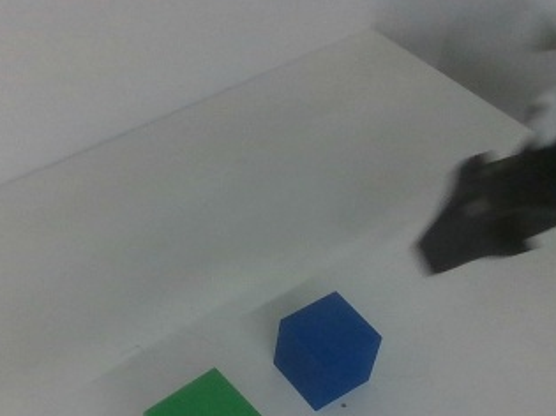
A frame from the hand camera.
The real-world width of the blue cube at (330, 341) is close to 2.6 inches.
